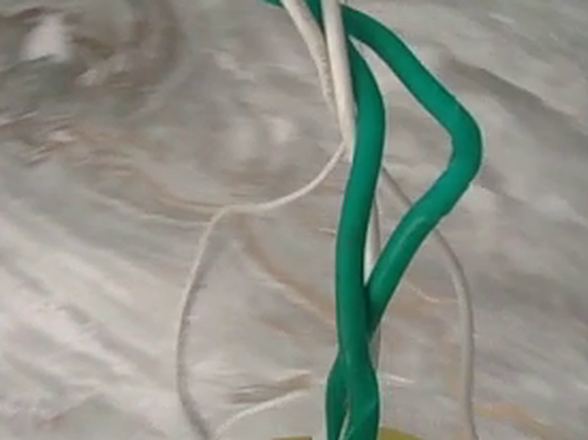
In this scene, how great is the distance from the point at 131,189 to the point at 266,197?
0.160ft

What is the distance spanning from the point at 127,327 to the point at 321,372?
2.61 inches

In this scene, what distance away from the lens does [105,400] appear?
253mm

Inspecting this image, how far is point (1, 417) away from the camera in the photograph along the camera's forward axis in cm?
27.2

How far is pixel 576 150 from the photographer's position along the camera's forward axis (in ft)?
0.639

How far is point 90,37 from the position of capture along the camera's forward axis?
0.279 m

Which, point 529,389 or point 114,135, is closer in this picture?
point 529,389

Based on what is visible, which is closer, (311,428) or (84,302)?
(311,428)

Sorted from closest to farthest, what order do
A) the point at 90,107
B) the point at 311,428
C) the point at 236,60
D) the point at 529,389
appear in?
the point at 529,389, the point at 311,428, the point at 236,60, the point at 90,107

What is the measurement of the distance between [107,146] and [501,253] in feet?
0.433

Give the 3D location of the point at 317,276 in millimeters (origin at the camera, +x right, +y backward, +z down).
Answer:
(6, -224, 15)

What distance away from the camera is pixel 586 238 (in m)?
0.191

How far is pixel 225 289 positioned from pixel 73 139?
0.080 meters

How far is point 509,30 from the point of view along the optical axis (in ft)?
0.677

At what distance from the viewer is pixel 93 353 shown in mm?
258

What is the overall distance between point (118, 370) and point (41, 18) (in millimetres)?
128

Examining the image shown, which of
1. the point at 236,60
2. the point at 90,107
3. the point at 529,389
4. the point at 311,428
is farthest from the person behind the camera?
the point at 90,107

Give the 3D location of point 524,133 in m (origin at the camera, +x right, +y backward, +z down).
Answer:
(0.056, -0.201, -0.021)

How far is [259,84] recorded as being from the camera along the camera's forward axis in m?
0.242

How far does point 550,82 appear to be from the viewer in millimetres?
200

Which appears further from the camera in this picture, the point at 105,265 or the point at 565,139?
the point at 105,265

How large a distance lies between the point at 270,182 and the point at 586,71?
9.0 centimetres

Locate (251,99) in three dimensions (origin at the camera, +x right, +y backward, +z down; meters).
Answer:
(-0.012, -0.243, -0.035)
